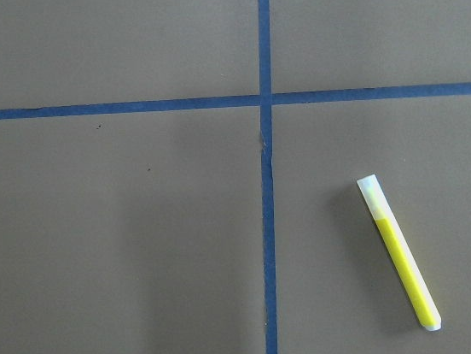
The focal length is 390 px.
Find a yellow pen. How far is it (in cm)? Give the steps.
Location: (399, 254)
Edge pixels: (366, 177), (434, 330)
Size in the image = sqrt((434 - 366)^2 + (330 - 177)^2) = 167 px
Physical size: about 13.3 cm
Distance from the camera = focal length * physical size / size in the image = 390 * 13.3 / 167 = 31.1 cm
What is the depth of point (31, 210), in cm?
38.4
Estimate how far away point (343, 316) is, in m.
0.336
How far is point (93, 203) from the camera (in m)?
0.375
